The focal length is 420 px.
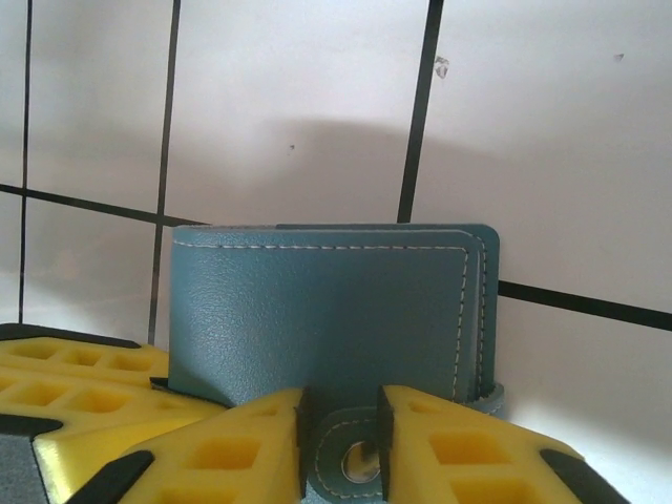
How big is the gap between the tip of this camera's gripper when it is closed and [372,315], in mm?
22

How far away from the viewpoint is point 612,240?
9.6cm

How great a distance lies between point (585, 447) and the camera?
0.331 ft

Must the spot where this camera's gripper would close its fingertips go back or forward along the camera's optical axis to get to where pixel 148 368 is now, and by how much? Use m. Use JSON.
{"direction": "forward", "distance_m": 0.023}

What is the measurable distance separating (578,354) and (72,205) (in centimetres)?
20.7

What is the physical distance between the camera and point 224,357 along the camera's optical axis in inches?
3.96

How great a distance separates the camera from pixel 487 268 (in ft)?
0.34

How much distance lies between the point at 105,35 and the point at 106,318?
0.12m

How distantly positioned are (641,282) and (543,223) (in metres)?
0.03

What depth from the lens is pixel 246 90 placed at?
0.14m

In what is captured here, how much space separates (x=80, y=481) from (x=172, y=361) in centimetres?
3.2

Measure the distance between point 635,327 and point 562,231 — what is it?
0.089 feet

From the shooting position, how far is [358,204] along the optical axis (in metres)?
0.12

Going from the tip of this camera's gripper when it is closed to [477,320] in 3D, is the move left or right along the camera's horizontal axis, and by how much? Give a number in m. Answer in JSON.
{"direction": "right", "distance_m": 0.031}

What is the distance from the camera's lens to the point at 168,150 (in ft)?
0.52

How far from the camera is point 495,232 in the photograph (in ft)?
0.34

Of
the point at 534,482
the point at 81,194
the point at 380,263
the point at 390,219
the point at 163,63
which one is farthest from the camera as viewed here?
the point at 81,194

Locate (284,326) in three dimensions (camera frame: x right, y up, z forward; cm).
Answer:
(-1.2, -1.6, 9.8)

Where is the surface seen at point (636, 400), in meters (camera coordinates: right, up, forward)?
(0.070, -0.034, 0.096)

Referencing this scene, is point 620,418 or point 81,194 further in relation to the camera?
point 81,194

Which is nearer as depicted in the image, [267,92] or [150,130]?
[267,92]

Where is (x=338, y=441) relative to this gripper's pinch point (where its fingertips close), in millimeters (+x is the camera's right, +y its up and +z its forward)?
(-1, -8, 2)

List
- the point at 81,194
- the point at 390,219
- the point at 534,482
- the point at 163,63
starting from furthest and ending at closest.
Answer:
1. the point at 81,194
2. the point at 163,63
3. the point at 390,219
4. the point at 534,482

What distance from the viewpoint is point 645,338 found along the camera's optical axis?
9.4cm

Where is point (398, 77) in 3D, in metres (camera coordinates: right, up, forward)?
(0.018, 0.051, 0.116)

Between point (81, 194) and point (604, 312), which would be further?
point (81, 194)

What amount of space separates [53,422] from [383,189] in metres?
0.10
